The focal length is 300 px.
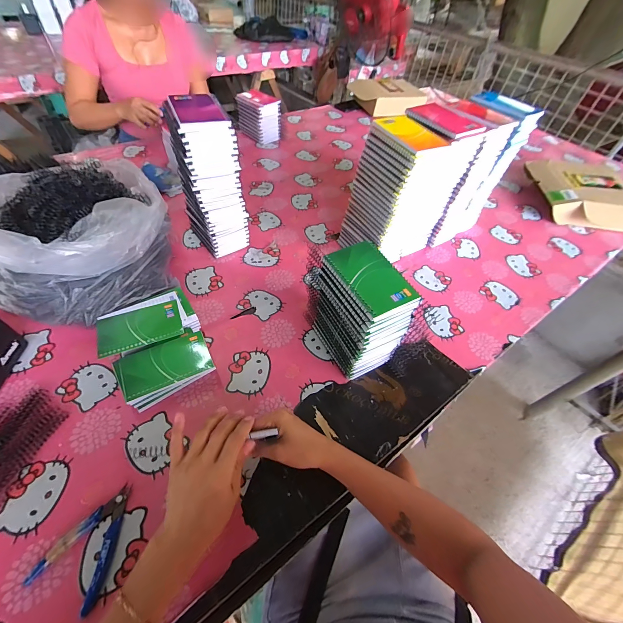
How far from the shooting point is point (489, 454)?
144.6 cm

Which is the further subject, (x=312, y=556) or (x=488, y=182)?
(x=488, y=182)

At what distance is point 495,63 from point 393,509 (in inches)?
79.72

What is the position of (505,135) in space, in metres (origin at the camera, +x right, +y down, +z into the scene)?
(0.390, -0.354, 0.601)

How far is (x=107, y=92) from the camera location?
41.38 inches

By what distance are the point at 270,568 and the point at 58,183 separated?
687 mm

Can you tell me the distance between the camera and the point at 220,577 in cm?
35.8

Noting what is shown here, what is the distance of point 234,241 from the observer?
2.298ft

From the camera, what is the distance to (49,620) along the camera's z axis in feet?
1.079

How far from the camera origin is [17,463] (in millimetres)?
418

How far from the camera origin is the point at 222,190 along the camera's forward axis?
0.591 metres

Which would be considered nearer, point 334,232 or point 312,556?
point 312,556

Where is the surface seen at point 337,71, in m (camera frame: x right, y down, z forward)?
(0.192, -1.772, 2.206)

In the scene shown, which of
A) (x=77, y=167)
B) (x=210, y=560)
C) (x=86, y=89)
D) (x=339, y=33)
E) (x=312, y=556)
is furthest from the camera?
(x=339, y=33)

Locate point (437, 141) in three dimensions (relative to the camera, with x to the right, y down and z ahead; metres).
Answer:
(0.222, -0.300, 0.526)

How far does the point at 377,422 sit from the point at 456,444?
122.6cm

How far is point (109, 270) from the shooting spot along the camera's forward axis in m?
0.519

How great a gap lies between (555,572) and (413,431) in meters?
1.143

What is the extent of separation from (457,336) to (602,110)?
1.487 m

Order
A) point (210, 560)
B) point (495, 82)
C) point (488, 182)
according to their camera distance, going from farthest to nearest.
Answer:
point (495, 82) > point (488, 182) > point (210, 560)

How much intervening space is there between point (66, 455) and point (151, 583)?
0.245 m

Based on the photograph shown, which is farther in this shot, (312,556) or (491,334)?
(491,334)

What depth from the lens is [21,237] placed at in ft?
1.357
